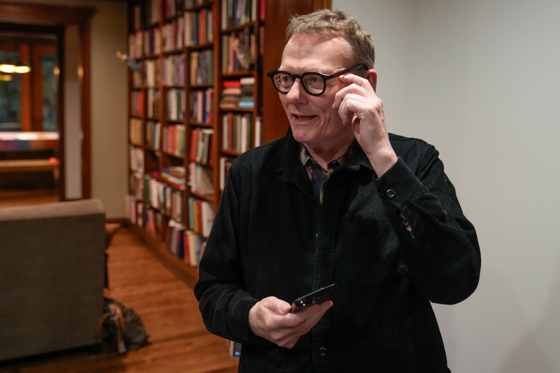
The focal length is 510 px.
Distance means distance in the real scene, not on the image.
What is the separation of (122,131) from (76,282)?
3620mm

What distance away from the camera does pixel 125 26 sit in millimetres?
6078

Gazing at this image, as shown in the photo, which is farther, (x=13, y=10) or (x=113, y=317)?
(x=13, y=10)

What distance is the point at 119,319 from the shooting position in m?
3.09

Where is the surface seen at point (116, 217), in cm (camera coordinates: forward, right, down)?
(634, -205, 39)

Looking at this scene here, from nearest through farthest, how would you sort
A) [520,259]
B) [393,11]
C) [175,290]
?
[520,259]
[393,11]
[175,290]

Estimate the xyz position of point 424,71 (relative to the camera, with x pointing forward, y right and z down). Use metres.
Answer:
(2.31, 0.66, -0.52)

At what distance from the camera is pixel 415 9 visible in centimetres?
235

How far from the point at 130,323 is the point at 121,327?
0.10 meters

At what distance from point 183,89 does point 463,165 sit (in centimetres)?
298

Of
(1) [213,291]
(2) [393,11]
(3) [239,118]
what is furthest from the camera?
(3) [239,118]

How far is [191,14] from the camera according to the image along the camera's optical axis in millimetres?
4156

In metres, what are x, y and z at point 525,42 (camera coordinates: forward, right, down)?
(1.84, 0.90, -0.52)

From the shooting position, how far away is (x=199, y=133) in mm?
4129

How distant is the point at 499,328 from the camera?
2.00 metres

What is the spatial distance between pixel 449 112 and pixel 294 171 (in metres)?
1.23

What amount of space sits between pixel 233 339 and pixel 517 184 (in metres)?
1.30

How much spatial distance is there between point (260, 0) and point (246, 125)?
0.80 m

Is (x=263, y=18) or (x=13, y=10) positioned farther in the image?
(x=13, y=10)

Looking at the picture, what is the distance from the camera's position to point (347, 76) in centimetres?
107

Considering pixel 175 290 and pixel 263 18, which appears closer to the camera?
pixel 263 18

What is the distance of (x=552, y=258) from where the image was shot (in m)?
1.80

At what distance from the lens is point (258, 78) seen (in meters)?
3.22
